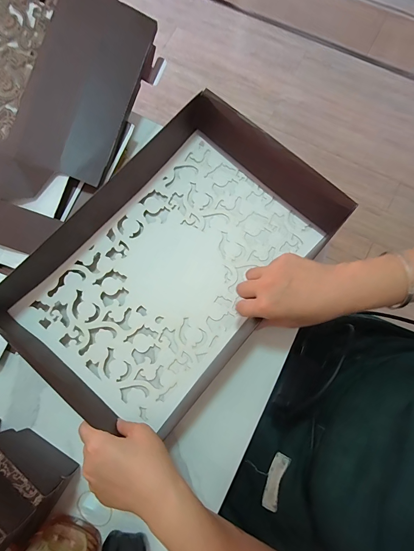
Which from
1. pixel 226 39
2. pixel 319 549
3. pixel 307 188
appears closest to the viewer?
pixel 319 549

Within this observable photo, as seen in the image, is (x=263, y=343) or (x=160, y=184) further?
(x=160, y=184)

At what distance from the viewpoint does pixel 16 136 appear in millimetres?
415

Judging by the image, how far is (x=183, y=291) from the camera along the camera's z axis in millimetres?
422

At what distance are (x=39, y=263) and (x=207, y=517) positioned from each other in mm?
358

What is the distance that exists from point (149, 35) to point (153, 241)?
11.61 inches

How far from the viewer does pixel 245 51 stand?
57.29 inches

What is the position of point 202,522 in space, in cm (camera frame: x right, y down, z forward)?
(-0.4, 22.4, 25.2)

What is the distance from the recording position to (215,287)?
428mm

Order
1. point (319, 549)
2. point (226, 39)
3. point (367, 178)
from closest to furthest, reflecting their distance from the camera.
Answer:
point (319, 549), point (367, 178), point (226, 39)

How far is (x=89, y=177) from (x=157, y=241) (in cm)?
12.7

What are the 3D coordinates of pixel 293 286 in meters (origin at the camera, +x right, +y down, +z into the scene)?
(0.090, 0.014, 0.329)

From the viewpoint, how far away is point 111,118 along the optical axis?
0.44 metres

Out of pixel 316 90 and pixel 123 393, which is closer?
pixel 123 393

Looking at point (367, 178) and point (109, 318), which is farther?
point (367, 178)

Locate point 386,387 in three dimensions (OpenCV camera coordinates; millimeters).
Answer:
(200, 127, 342)

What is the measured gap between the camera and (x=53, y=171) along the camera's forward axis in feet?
1.35

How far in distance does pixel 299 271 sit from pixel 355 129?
51.45 inches

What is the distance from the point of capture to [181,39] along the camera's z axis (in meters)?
1.47

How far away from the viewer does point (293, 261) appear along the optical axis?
344 mm

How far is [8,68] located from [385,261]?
54.5cm

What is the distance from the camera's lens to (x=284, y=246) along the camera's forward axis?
0.45 meters

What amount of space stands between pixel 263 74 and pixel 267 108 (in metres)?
0.21
